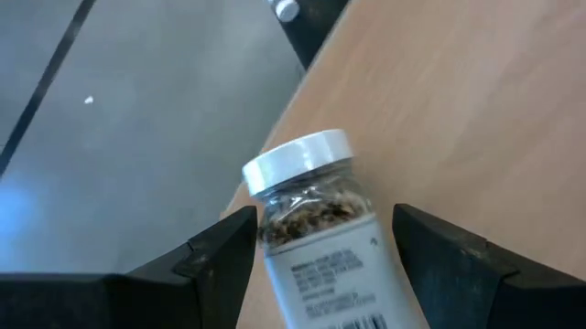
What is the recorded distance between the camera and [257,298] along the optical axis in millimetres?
139

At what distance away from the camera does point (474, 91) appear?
0.416 feet

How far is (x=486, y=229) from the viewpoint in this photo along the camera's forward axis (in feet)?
0.403

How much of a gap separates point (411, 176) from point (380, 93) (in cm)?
4.0

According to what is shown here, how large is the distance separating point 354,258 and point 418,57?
3.91 inches

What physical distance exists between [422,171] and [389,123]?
2.6cm

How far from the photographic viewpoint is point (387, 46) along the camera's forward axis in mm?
136

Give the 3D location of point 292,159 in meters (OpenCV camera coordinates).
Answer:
(-0.001, -0.002, 0.084)

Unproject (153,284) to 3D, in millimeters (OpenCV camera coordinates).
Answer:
(-22, 18, 45)

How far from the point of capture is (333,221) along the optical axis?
0.082m

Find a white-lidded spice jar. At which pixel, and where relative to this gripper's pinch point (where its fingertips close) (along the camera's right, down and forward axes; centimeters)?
(315, 224), offset (-0.4, -0.3, -2.7)

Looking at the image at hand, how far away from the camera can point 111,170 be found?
0.815 meters

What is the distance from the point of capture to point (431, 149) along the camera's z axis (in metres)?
0.130

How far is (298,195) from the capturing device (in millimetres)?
86

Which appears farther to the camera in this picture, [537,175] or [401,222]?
[537,175]

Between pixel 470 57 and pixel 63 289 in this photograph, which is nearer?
pixel 63 289

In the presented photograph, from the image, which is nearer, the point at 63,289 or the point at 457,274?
the point at 63,289

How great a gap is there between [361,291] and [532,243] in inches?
3.46
